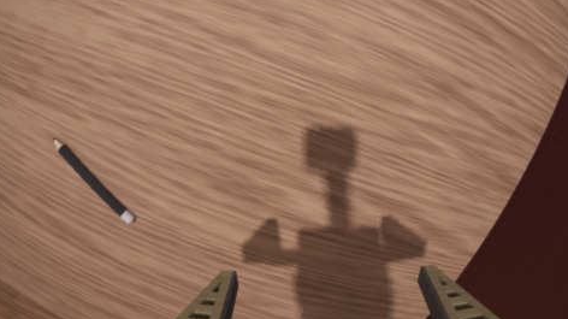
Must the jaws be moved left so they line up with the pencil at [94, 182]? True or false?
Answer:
True.
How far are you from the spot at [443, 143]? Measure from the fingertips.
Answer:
About 14.6 cm.
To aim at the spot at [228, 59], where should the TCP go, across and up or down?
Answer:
Left by 5.8 cm, up by 7.2 cm.
